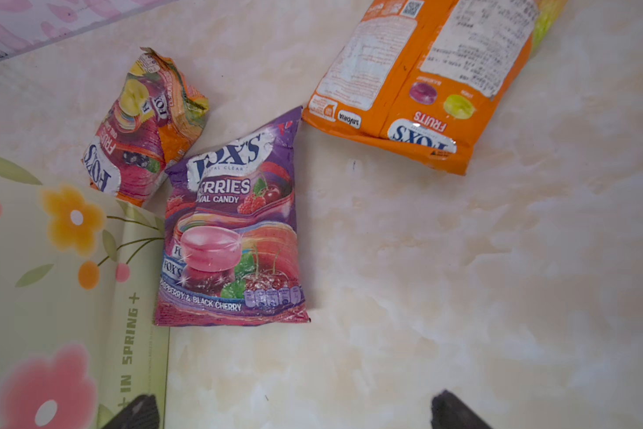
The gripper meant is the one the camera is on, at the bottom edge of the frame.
[INFO] gripper line to the crinkly orange candy packet @ x=410, y=91, vertical (wrist cam) (millimeters; positive means down): -85
[INFO] forward gap from the jaw tips along the gripper's axis to the crinkly orange candy packet @ x=410, y=91 (millimeters): 152
[INFO] the crinkly orange candy packet @ x=410, y=91 left-right relation to gripper: right
